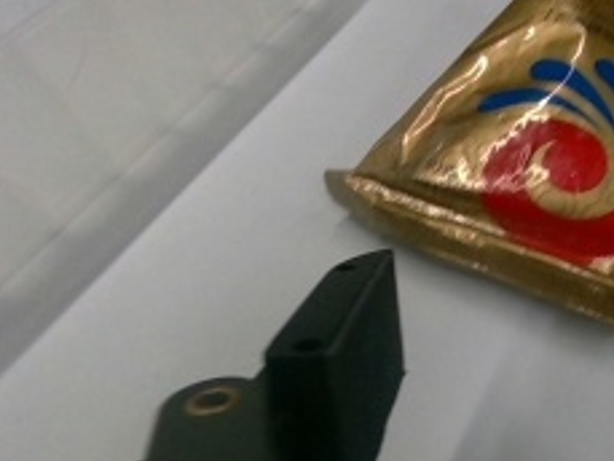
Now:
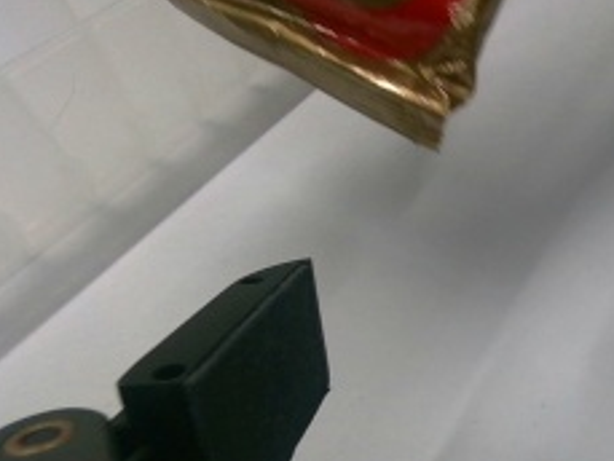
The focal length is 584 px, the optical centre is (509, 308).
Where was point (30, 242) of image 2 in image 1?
[53, 216]
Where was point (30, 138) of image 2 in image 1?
[45, 105]
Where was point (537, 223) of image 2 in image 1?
hidden
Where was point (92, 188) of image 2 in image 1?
[109, 157]
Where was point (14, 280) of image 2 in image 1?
[40, 255]
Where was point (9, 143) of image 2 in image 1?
[25, 112]
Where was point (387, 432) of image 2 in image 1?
[442, 390]
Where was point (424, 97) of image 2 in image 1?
moved
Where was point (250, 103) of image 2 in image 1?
[260, 60]
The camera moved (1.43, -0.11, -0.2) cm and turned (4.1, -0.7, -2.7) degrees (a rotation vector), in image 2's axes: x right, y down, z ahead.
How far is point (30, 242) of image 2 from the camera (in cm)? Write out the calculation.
Match in image 1: (53, 216)
Lens distortion: too large to triangulate
Depth ≈ 17.7 cm
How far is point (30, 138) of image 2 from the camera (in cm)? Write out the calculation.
Match in image 1: (45, 105)
Lens distortion: small
Corrected for the turn = (45, 105) rotated by (-4.1, 0.7, 2.7) degrees = (76, 132)
Shift in x = 76 - 30 = 46 px
Pixels from centre = 76 - 509 = -433 px
Depth = (focal length × move right - pixels from centre × move ahead) / shift = (584 × 1.43 - (-433) × (-0.2)) / 46 = (835.12 - 86.6) / 46 = 748.52 / 46 = 16.3 cm
